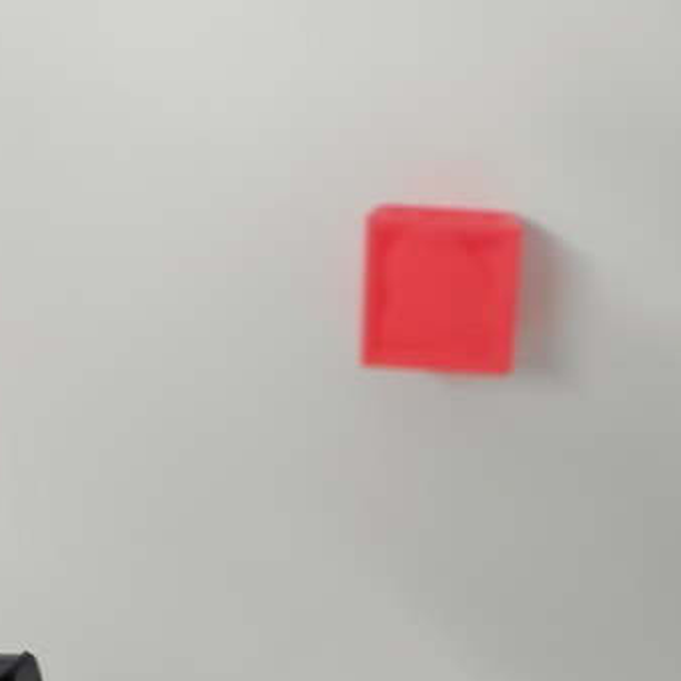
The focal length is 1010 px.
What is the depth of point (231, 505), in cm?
43.4
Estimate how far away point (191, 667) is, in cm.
45.4
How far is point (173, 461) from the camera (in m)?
0.43
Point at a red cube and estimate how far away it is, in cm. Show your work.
Position in the image: (443, 267)
Edges: (367, 285), (515, 294)
Size in pixels = sqrt((515 - 367)^2 + (294 - 285)^2) = 148 px
Physical size ≈ 5.2 cm
Depth = focal length * physical size / size in pixels = 1010 * 5.2 / 148 = 35.5 cm
